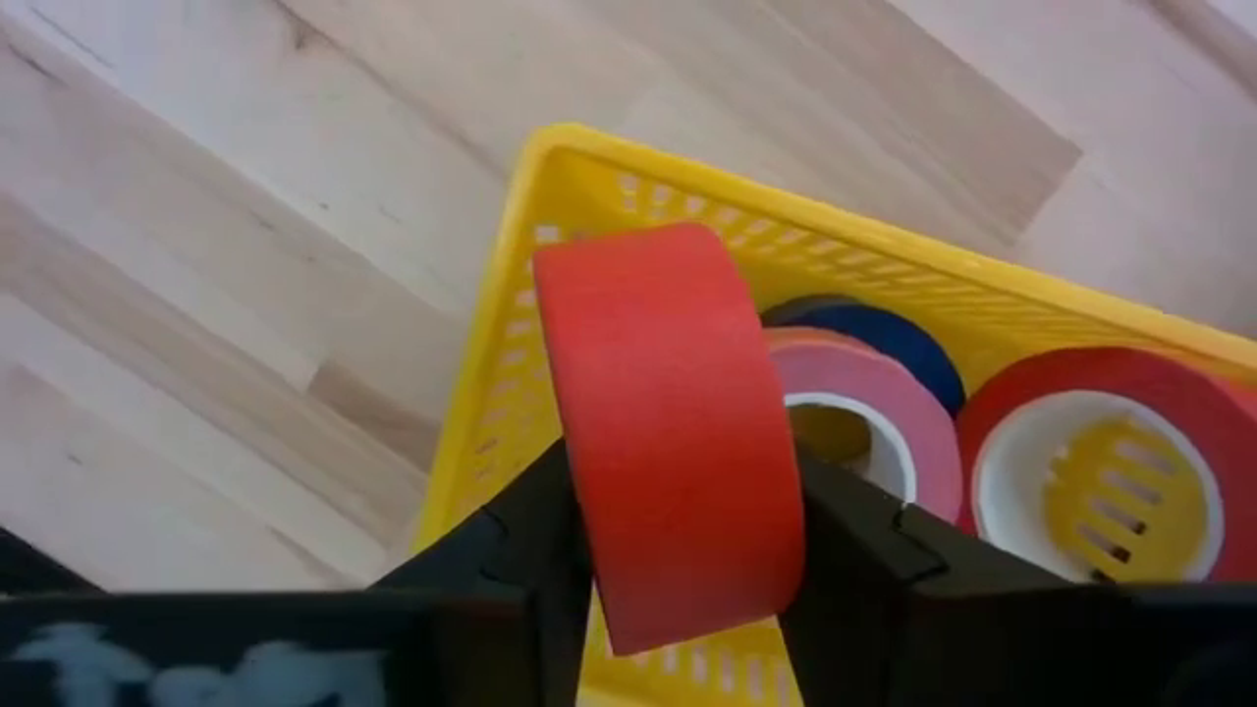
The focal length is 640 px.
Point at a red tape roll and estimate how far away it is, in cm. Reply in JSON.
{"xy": [664, 380], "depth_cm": 7.0}
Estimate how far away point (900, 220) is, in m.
0.172
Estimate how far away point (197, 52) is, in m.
0.171
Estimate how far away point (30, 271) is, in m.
0.185
